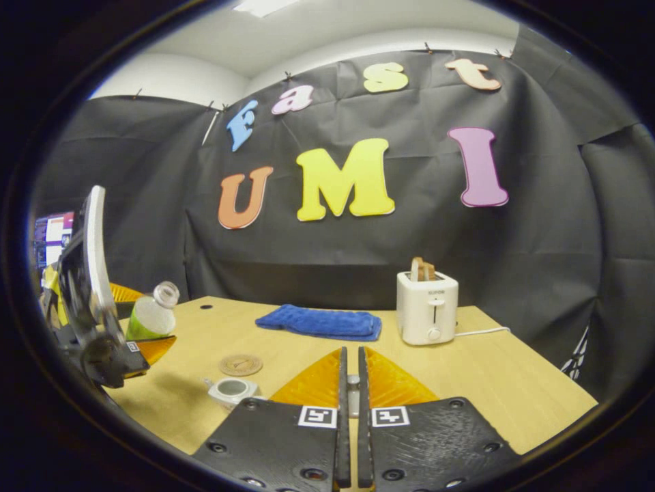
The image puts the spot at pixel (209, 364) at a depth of 349 millimeters.
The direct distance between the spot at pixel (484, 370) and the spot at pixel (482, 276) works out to 380 millimeters.
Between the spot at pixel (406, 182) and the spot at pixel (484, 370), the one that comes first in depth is the spot at pixel (484, 370).
